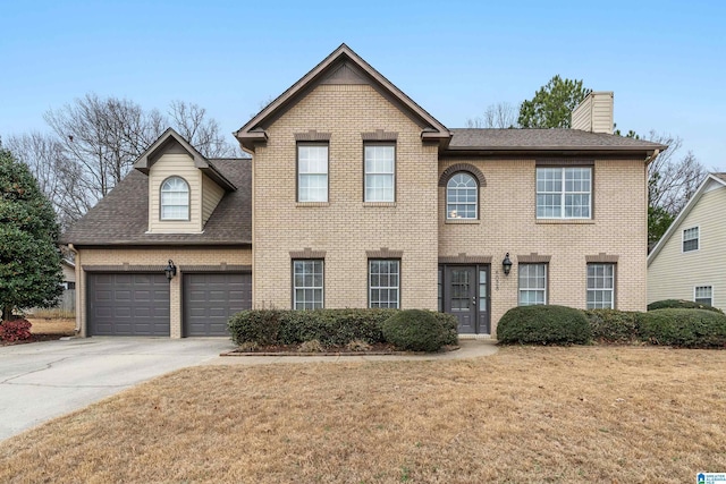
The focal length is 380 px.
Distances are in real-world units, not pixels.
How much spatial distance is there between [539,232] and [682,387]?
6329mm

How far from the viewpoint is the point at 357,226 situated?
1096 cm

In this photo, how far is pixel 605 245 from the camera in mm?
11883

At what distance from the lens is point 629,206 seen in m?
11.9

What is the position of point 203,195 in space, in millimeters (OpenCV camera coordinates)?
(-5443, -1588, 12914)

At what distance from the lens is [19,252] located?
11883mm

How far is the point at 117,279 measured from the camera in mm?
12820

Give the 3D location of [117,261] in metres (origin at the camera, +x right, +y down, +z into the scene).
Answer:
(-8.22, 0.65, 12.66)

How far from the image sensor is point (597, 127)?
1374 cm

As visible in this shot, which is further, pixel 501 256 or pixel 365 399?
pixel 501 256

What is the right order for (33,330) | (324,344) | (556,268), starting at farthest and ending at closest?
1. (33,330)
2. (556,268)
3. (324,344)

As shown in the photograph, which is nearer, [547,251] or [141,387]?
[141,387]

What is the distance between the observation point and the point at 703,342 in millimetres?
9938

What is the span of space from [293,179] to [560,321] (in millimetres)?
8316

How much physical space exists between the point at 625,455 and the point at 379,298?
24.8 ft

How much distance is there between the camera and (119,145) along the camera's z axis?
2675 cm

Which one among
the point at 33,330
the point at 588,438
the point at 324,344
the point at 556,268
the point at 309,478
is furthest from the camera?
the point at 33,330

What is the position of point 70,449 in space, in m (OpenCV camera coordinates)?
(-3.14, 2.23, 4.06)

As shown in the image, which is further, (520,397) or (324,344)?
(324,344)

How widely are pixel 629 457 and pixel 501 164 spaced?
9.59 metres

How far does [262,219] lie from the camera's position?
36.1 feet

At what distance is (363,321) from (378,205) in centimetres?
334

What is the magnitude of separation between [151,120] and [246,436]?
30.6 meters
